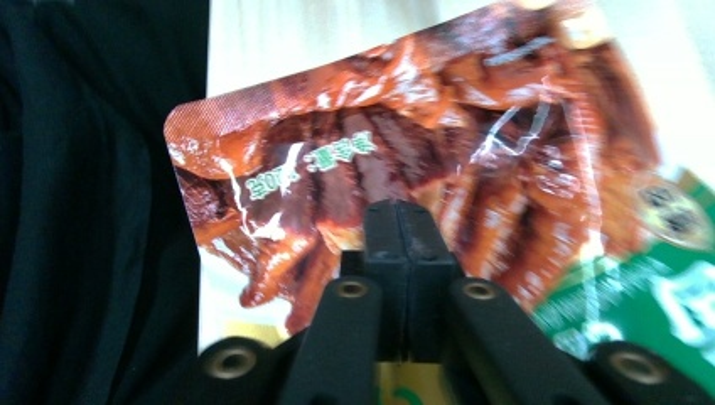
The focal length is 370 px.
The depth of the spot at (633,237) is 10.4 centimetres.
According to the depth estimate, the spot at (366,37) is 14.2 centimetres from the camera.
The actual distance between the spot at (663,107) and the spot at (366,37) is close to 11.3 centimetres.
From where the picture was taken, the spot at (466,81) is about 12.5 centimetres away.
